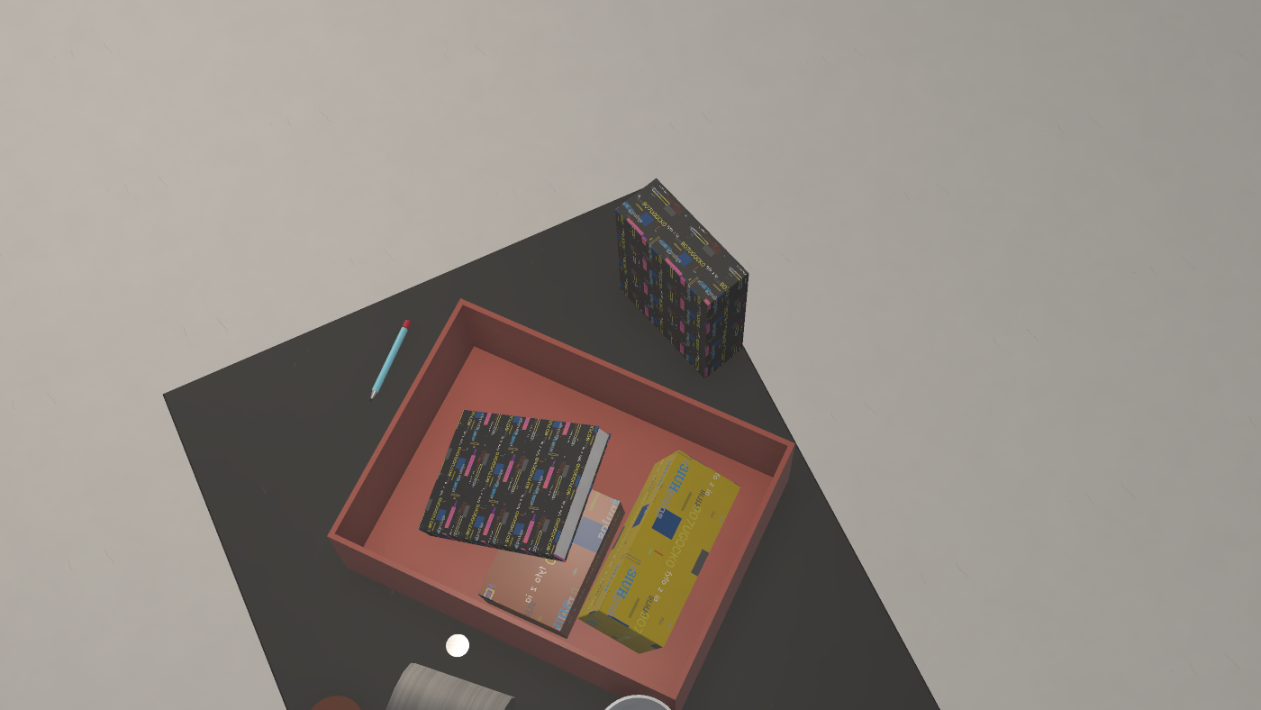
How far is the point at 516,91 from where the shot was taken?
10.656ft

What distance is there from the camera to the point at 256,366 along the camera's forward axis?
2.036 meters

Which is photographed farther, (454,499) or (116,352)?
(116,352)

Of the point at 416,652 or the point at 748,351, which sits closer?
the point at 416,652

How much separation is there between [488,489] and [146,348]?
1.396 m

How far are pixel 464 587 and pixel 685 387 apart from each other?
0.340m

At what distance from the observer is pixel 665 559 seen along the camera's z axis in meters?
1.783

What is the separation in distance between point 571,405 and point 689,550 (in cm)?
28.5

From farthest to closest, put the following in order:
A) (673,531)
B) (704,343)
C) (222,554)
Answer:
(222,554), (704,343), (673,531)

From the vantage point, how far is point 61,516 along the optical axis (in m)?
2.950

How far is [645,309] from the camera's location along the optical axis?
203.0cm

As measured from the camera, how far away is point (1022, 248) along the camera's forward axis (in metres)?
3.100

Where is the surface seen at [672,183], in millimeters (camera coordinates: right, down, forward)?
(75, -309, 3166)

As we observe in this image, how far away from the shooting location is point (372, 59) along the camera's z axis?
3.282 m

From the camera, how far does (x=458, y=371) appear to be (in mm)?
2019

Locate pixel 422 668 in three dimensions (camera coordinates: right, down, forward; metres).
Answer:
(-0.135, 0.204, 1.143)

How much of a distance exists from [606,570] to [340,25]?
5.899ft

